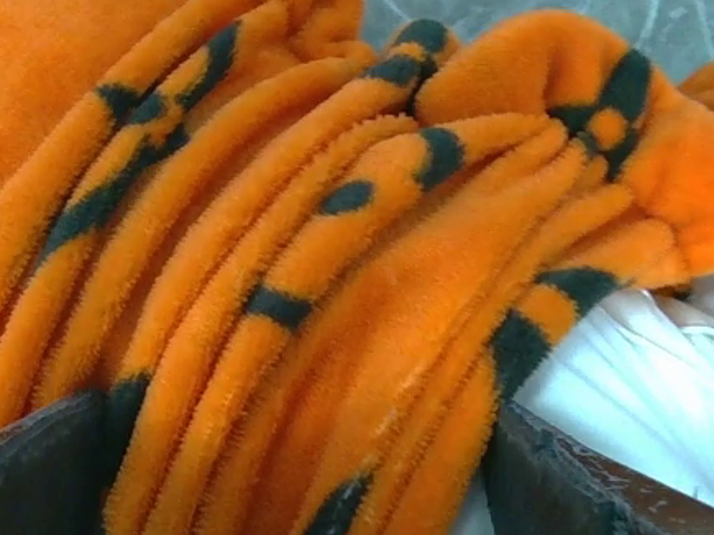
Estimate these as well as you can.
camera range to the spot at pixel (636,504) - 9 centimeters
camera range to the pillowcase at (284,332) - 13 centimeters
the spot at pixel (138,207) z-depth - 13 centimeters
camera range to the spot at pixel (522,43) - 16 centimeters
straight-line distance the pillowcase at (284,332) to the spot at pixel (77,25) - 8 centimeters
